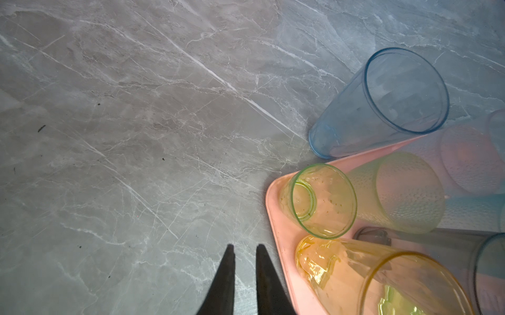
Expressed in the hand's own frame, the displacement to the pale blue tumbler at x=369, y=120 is 4.3 inches to the right, 1.6 inches up and 3.6 inches forward.
